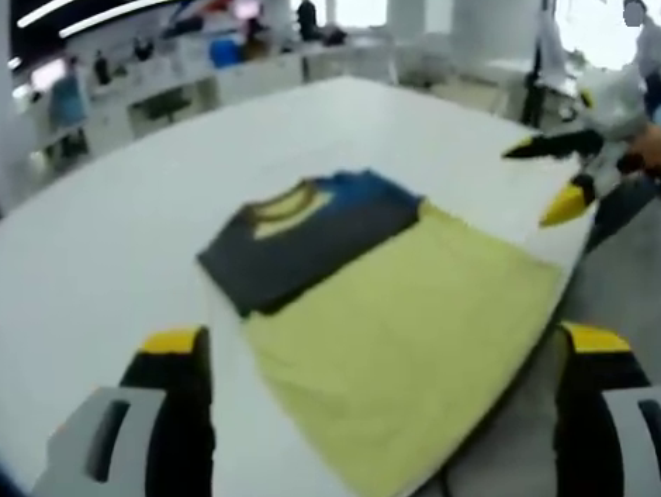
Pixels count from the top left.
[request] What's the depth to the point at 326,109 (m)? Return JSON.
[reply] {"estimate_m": 0.89}
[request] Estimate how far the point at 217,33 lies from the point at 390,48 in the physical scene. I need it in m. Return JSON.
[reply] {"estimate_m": 4.01}
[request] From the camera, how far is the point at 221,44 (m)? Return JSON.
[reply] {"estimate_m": 1.95}
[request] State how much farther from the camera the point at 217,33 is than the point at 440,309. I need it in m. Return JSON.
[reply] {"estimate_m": 4.00}
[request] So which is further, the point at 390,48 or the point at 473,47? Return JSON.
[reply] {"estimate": "point at 473,47"}
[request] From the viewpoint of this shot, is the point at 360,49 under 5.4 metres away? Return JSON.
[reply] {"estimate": true}
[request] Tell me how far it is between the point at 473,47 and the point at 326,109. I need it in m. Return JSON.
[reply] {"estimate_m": 4.61}
